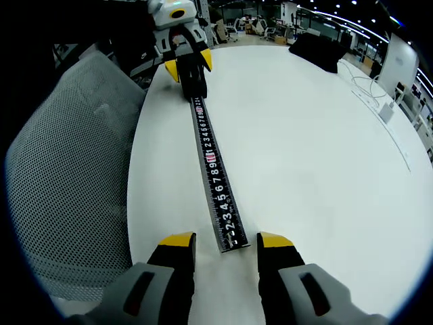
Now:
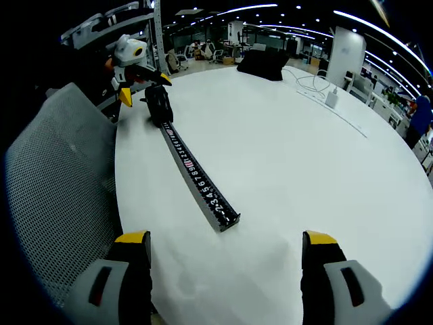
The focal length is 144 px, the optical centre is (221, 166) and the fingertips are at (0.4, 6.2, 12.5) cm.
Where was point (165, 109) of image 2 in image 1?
[198, 82]
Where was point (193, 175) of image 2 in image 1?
[212, 175]
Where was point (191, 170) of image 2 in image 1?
[212, 167]
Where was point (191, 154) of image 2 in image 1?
[216, 145]
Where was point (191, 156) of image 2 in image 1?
[216, 148]
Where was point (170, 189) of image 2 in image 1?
[184, 181]
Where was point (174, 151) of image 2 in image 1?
[198, 136]
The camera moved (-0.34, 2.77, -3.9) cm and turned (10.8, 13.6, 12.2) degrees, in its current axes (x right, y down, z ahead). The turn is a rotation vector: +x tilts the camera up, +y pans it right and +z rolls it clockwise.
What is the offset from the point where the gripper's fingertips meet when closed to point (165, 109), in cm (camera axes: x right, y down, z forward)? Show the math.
In image 1: (198, 82)
Lens distortion: too large to triangulate
Depth by eye: about 26.2 cm
Right of the camera: about -11.6 cm
Down from the camera: about -11.7 cm
From the fingertips = (right, down, depth) - fingertips = (-11.6, -11.7, 26.2) - (0.4, 6.2, 12.5) = (-12.0, -17.9, 13.7) cm
Between the fingers? no
